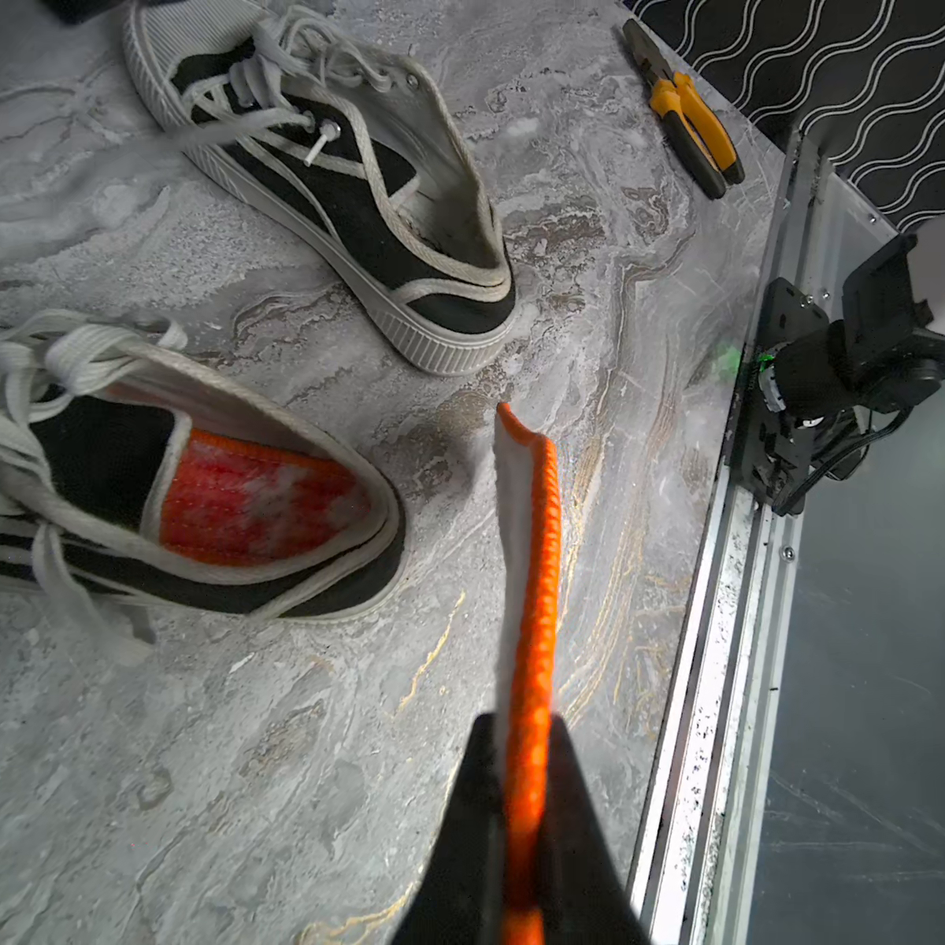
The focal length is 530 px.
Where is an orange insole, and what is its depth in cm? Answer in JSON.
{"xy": [257, 506], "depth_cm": 23.4}
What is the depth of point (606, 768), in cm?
31.0
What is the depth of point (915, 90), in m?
0.501
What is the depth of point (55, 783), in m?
0.209
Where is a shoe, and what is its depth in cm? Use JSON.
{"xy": [52, 459], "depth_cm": 18.1}
